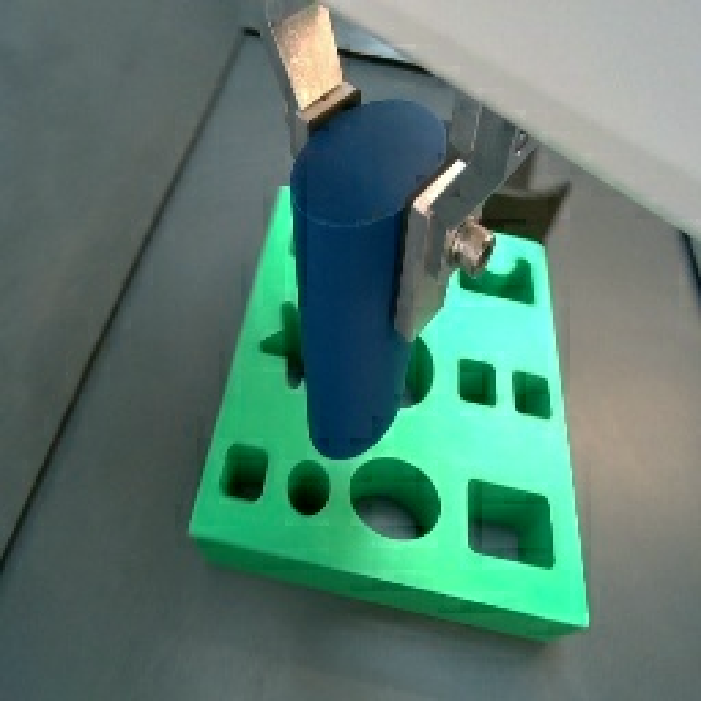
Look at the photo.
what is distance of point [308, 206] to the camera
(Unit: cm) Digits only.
11.2
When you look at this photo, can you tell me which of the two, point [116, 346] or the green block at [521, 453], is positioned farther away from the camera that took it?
point [116, 346]
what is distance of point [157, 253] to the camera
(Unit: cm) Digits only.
40.1
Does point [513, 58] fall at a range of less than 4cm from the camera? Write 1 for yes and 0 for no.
0
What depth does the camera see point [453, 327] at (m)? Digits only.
0.322
